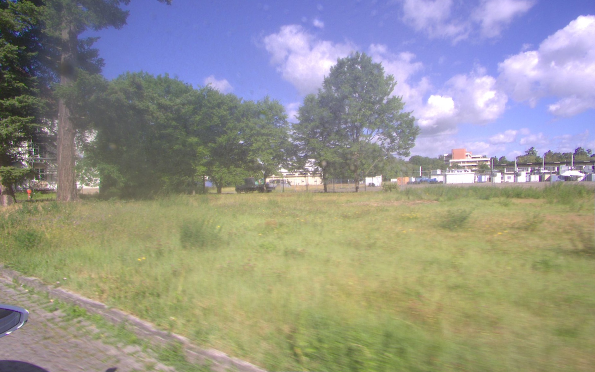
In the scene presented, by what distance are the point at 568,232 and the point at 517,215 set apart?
337 cm

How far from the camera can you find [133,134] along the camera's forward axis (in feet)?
70.8

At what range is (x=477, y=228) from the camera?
340 inches

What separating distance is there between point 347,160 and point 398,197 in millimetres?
6295

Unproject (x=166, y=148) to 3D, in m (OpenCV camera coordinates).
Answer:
(-15.04, -4.70, 34.89)

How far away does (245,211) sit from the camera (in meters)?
13.5

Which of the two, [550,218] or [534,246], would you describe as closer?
[534,246]

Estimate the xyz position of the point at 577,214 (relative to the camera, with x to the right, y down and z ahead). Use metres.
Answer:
(10.26, 0.79, 11.17)

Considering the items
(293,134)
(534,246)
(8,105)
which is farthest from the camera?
(293,134)

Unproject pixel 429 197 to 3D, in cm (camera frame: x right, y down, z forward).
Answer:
(821, 31, 1905)

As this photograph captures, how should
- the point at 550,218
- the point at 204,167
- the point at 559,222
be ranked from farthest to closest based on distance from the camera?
1. the point at 204,167
2. the point at 550,218
3. the point at 559,222

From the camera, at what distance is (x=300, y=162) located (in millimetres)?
28529

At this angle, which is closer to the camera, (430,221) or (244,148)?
(430,221)

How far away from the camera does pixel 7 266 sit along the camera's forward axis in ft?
18.7

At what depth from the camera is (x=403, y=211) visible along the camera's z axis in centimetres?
1215

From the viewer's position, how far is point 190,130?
31.5m

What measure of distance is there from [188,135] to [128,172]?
12.8 metres

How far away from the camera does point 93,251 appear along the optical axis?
5.39 metres

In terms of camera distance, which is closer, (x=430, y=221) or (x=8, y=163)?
(x=430, y=221)

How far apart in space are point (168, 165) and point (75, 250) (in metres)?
27.0

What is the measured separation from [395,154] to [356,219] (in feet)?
55.2

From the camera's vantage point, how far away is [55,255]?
5.77 m

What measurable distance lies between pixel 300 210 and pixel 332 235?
5.48 m
